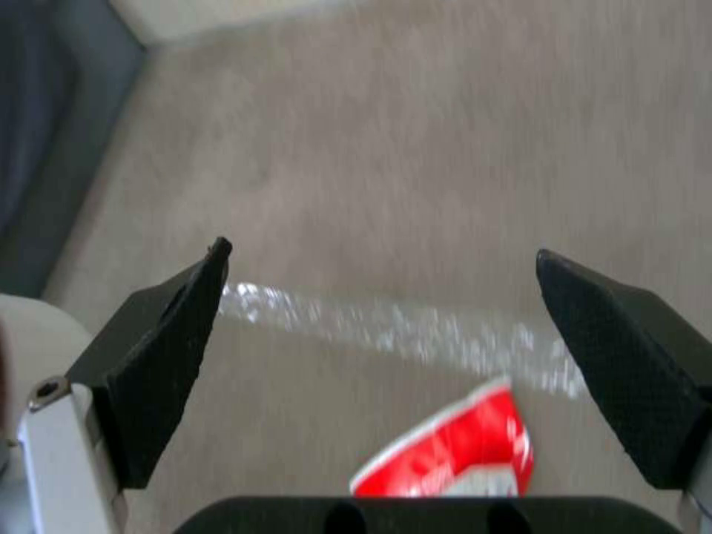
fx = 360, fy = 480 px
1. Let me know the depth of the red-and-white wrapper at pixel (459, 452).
I'd estimate 29.7 cm.
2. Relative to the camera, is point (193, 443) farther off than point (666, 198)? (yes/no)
yes
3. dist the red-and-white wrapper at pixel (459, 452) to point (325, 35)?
Around 51.1 cm, point to point.
